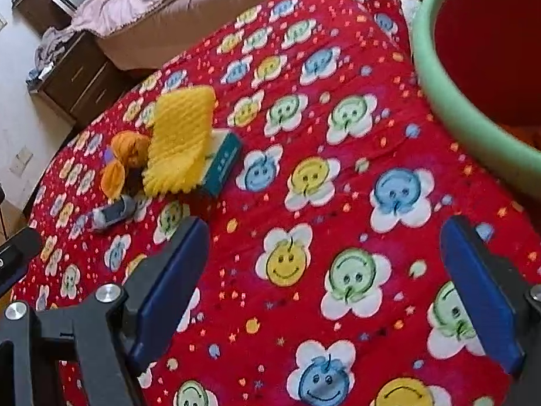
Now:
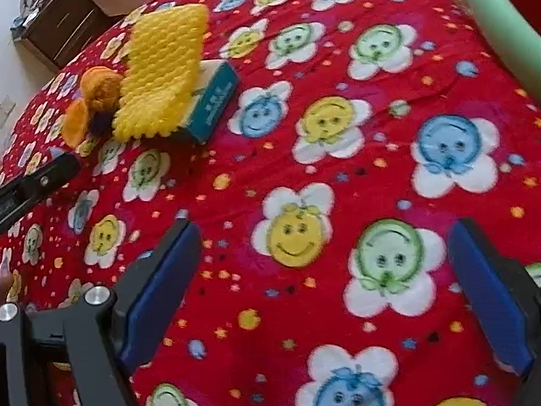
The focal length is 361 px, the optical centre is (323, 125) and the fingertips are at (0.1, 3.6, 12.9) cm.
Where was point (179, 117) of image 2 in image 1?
[197, 177]
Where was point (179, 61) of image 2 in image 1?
[195, 132]
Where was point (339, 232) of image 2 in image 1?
[316, 259]
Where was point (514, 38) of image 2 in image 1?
[449, 107]
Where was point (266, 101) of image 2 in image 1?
[264, 162]
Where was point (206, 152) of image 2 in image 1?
[219, 203]
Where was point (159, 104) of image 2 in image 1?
[181, 166]
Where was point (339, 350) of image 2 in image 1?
[316, 344]
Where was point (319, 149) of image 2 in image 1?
[303, 199]
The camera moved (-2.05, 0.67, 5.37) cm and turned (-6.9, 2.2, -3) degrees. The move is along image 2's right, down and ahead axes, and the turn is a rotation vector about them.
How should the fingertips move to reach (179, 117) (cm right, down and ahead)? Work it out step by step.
Match in image 1: (197, 177)
Lens distortion: too large to triangulate
Depth ≈ 18.4 cm
Right of the camera ≈ -7.8 cm
Down from the camera ≈ -0.4 cm
From the fingertips = (right, down, depth) − fingertips = (-7.8, -0.4, 18.4) − (0.1, 3.6, 12.9) = (-7.9, -4.0, 5.5) cm
If I closed now, would that point be between the fingertips? no
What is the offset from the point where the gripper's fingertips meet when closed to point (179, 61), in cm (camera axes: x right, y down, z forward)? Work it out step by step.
Match in image 1: (195, 132)
Lens distortion: too large to triangulate
Depth ≈ 18.8 cm
Right of the camera ≈ -8.0 cm
Down from the camera ≈ -3.6 cm
From the fingertips = (right, down, depth) − fingertips = (-8.0, -3.6, 18.8) − (0.1, 3.6, 12.9) = (-8.1, -7.2, 5.9) cm
If I closed now, would that point be between the fingertips? no
